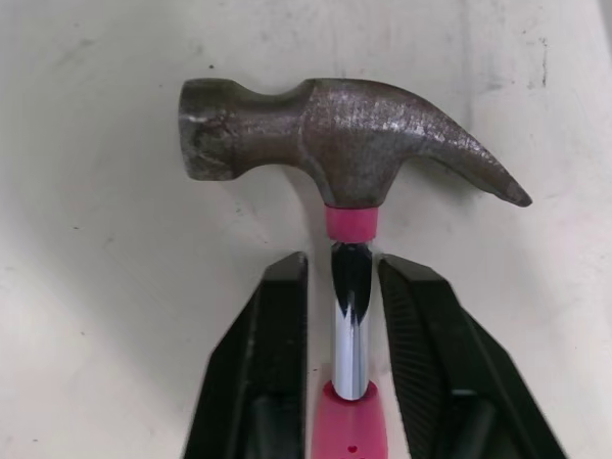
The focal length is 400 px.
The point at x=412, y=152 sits 8 centimetres from the camera.
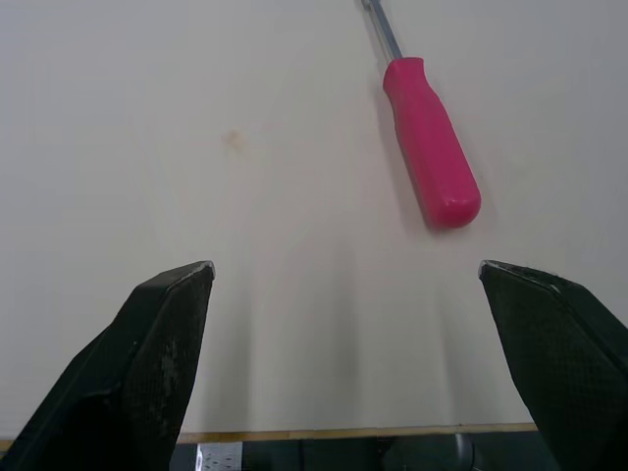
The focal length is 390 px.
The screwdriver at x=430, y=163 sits 16 centimetres from the camera.
